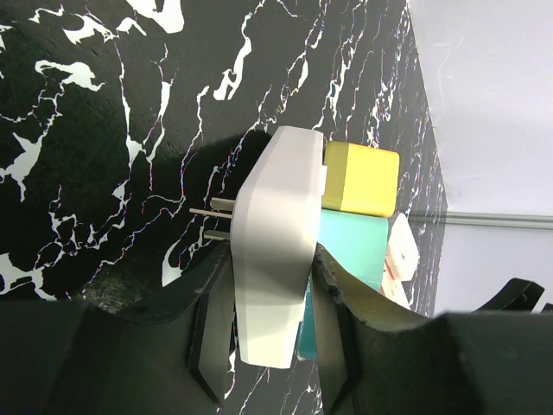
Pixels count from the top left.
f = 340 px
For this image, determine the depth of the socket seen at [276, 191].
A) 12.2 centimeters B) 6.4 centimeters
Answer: A
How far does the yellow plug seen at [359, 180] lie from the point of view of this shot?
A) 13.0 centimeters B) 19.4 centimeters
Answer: B
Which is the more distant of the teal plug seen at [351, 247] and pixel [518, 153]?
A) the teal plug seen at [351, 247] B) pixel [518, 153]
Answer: B
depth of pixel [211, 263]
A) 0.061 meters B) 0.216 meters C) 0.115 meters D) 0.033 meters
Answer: C
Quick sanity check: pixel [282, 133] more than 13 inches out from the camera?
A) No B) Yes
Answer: A
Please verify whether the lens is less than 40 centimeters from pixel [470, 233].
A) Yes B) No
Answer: B
